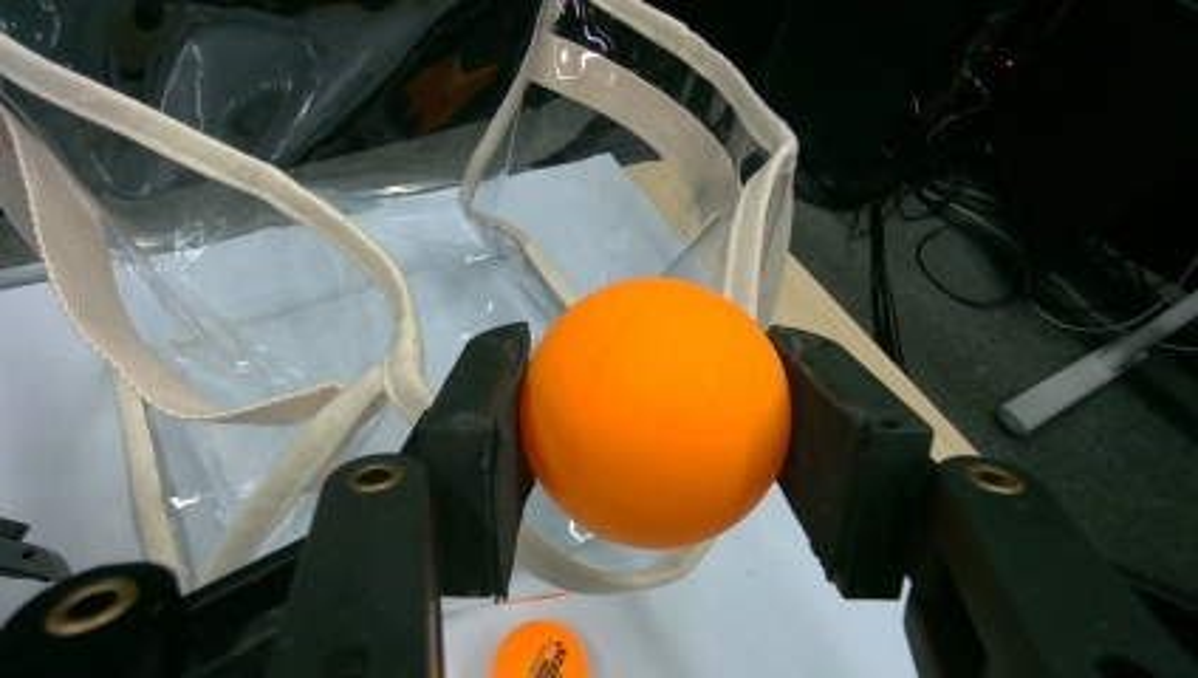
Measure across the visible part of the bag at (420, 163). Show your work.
Real size ≈ 24.7 cm
Edges: (65, 311), (705, 46)
Size in pixels = √((705 - 65)² + (311 - 46)²) = 693 px
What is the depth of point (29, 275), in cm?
36.1
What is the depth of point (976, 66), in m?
1.51
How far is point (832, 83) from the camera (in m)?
1.47
